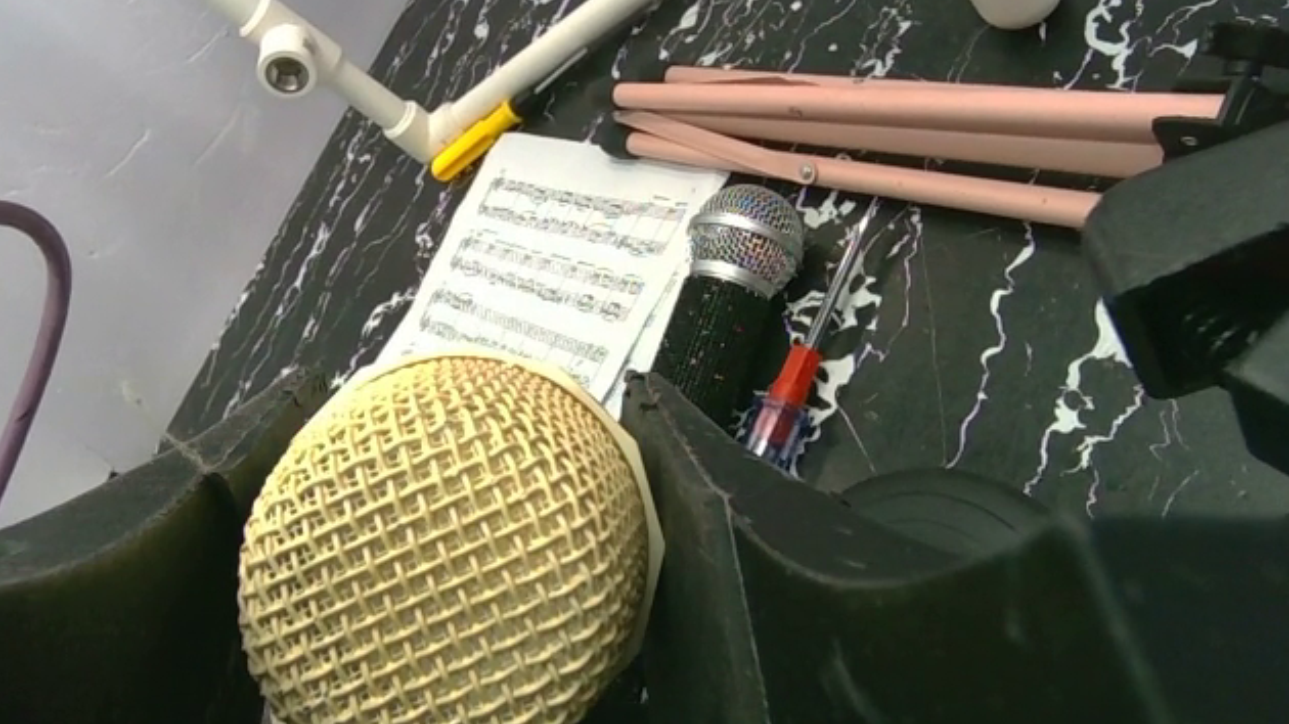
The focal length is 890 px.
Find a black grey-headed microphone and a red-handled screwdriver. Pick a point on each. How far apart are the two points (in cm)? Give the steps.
Black grey-headed microphone: at (747, 228), depth: about 37.7 cm
Red-handled screwdriver: at (778, 426), depth: about 35.0 cm
Gap across the image: about 8.0 cm
Depth gap = 37.7 - 35.0 = 2.7 cm
Distance = sqrt(gap across the image^2 + depth gap^2) = sqrt(8.0^2 + 2.7^2) = 8.4 cm
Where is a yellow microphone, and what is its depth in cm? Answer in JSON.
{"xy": [453, 555], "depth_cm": 9.6}
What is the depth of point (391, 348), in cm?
60.2
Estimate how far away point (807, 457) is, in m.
0.355
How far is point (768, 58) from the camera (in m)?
0.485
